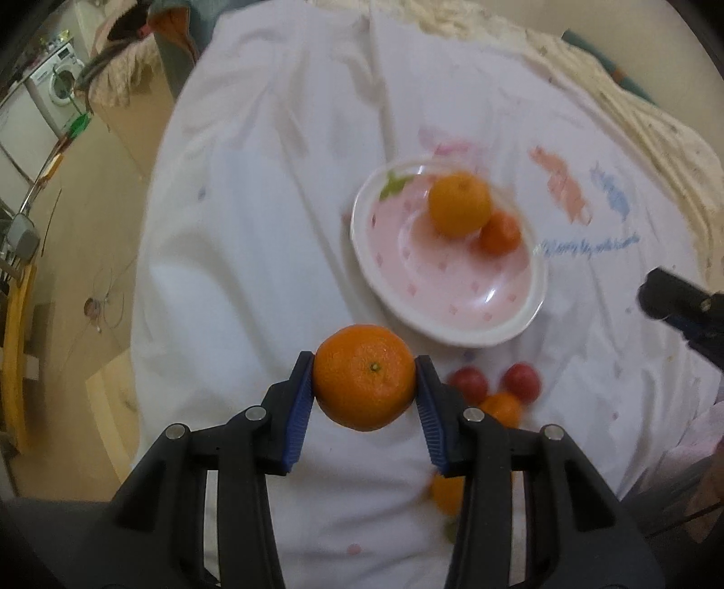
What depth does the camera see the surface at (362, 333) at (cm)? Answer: 11.4 centimeters
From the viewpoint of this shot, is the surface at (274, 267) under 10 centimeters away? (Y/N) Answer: N
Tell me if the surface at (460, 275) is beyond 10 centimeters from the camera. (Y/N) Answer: Y
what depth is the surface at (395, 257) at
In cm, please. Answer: 24.5 centimeters
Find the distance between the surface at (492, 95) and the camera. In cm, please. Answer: 36.5 centimeters
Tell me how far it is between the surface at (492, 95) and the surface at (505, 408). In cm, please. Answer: 48.8 centimeters
